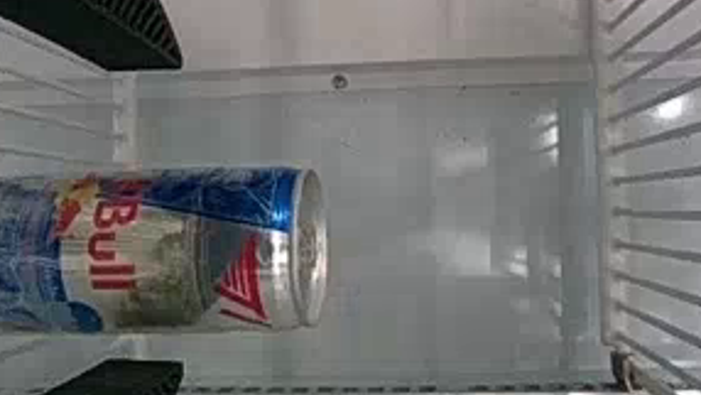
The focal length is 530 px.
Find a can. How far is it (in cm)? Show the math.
Position in the image: (136, 251)
Edge pixels: (127, 172), (131, 326)
Apparent span = sqrt((131 - 127)**2 + (326 - 172)**2) = 154 px
True span ~ 4.7 cm
Depth = focal length * true span / apparent span = 530 * 4.7 / 154 = 16.2 cm
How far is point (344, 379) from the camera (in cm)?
30.8
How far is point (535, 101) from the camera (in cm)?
30.6
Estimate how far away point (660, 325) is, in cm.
23.8
